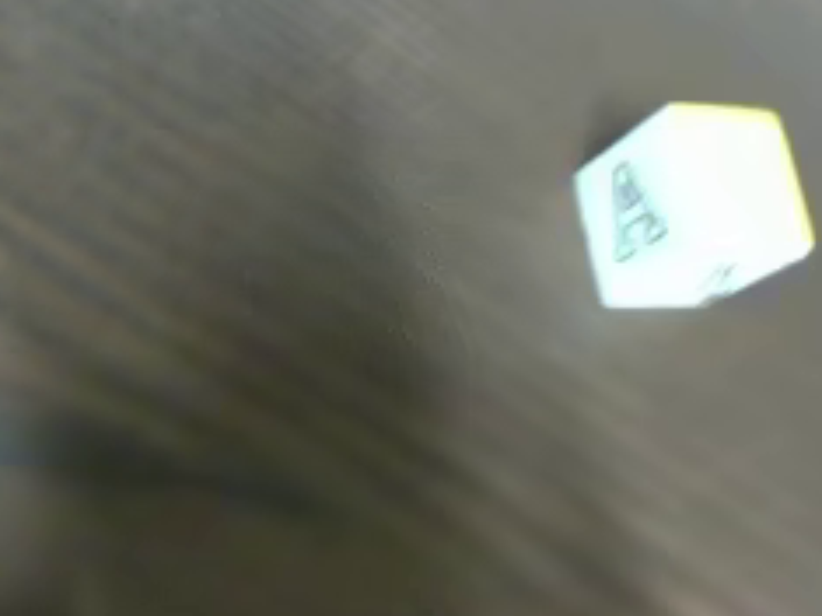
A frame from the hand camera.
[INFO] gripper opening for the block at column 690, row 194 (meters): 0.042
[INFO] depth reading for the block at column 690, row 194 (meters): 0.208
